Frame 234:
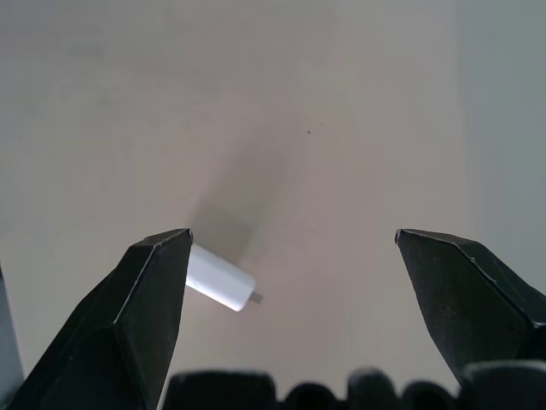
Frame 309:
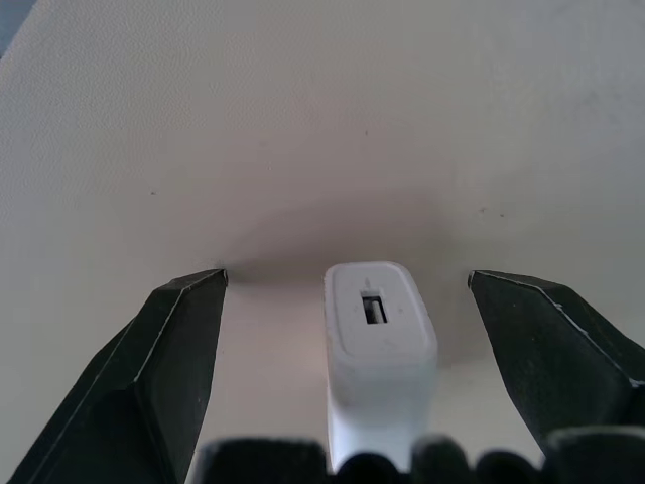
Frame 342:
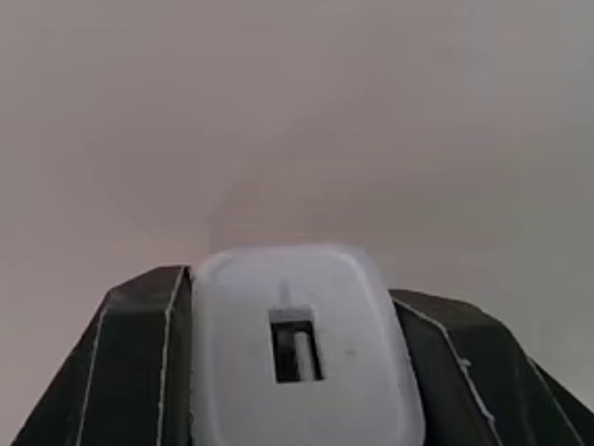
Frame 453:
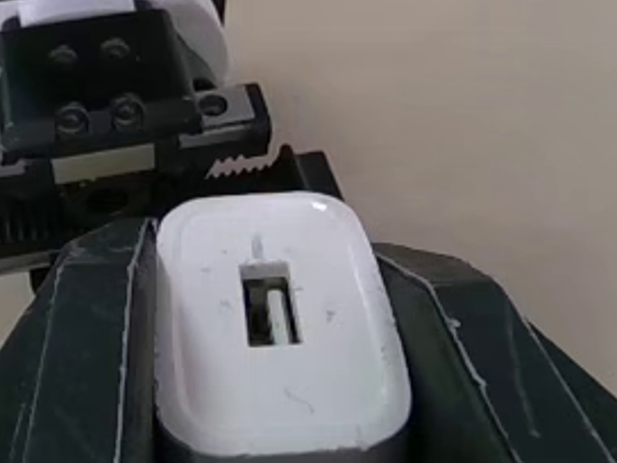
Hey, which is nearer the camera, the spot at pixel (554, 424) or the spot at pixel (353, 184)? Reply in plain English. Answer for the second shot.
Weighing the spot at pixel (554, 424) against the spot at pixel (353, 184) for camera distance, the nearer is the spot at pixel (554, 424).
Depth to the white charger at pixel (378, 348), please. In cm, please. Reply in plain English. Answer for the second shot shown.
The distance from the camera to the white charger at pixel (378, 348) comes out to 7.7 cm.
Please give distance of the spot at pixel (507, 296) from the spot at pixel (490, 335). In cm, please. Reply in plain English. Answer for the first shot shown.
The distance from the spot at pixel (507, 296) to the spot at pixel (490, 335) is 0.9 cm.
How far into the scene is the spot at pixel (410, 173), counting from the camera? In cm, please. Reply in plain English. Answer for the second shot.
The range from the camera to the spot at pixel (410, 173) is 9.8 cm.
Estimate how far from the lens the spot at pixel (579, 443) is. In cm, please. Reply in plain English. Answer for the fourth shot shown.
From where the picture was taken, the spot at pixel (579, 443) is about 6.7 cm away.
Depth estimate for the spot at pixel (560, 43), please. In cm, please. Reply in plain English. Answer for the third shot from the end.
The spot at pixel (560, 43) is at a depth of 8.7 cm.
